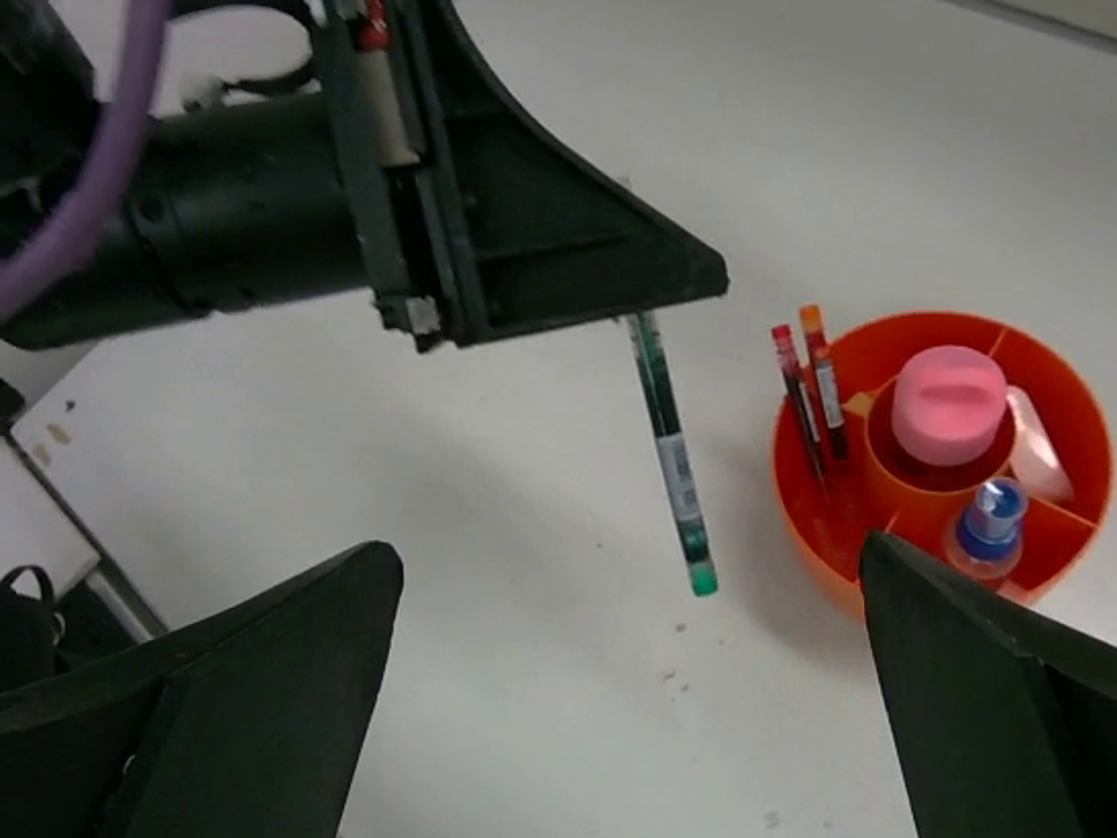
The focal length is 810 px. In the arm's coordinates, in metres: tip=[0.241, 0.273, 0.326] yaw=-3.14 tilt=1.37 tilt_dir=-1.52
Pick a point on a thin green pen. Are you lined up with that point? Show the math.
Thin green pen: pixel (655, 374)
Where the gripper would land if lowered straight down: (776, 757)
Offset right in the image ≈ -0.011 m
Offset up in the image ≈ 0.090 m
Image right, in the arm's axes = (cos(yaw), sin(yaw)) = (cos(-3.14), sin(-3.14)) = (-1.000, -0.002)
Image up, in the arm's axes = (-sin(yaw), cos(yaw)) = (0.002, -1.000)
Move = offset right × image right + offset up × image up = -0.011 × (-1.000, -0.002) + 0.090 × (0.002, -1.000) = (0.011, -0.090) m
New position = tip + move = (0.241, 0.273) + (0.011, -0.090) = (0.252, 0.183) m
Distance to move = √(0.011² + (-0.090)²) = 0.091 m
Lined up (within 0.02 m)? 0.091 ≥ 0.02, so no
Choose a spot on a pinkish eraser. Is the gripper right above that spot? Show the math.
Pinkish eraser: pixel (948, 402)
Where the gripper would land if lowered straight down: (776, 757)
Offset right in the image ≈ 0.088 m
Offset up in the image ≈ 0.106 m
Image right, in the arm's axes = (cos(yaw), sin(yaw)) = (cos(-3.14), sin(-3.14)) = (-1.000, -0.002)
Image up, in the arm's axes = (-sin(yaw), cos(yaw)) = (0.002, -1.000)
Move = offset right × image right + offset up × image up = 0.088 × (-1.000, -0.002) + 0.106 × (0.002, -1.000) = (-0.088, -0.106) m
New position = tip + move = (0.241, 0.273) + (-0.088, -0.106) = (0.153, 0.167) m
Distance to move = √((-0.088)² + (-0.106)²) = 0.138 m
Lined up (within 0.02 m)? 0.138 ≥ 0.02, so no
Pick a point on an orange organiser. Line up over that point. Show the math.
Orange organiser: pixel (881, 490)
Where the gripper would land if lowered straight down: (776, 757)
Offset right in the image ≈ 0.062 m
Offset up in the image ≈ 0.096 m
Image right, in the arm's axes = (cos(yaw), sin(yaw)) = (cos(-3.14), sin(-3.14)) = (-1.000, -0.002)
Image up, in the arm's axes = (-sin(yaw), cos(yaw)) = (0.002, -1.000)
Move = offset right × image right + offset up × image up = 0.062 × (-1.000, -0.002) + 0.096 × (0.002, -1.000) = (-0.062, -0.096) m
New position = tip + move = (0.241, 0.273) + (-0.062, -0.096) = (0.179, 0.177) m
Distance to move = √((-0.062)² + (-0.096)²) = 0.114 m
Lined up before moving (within 0.02 m)? 0.114 ≥ 0.02, so no
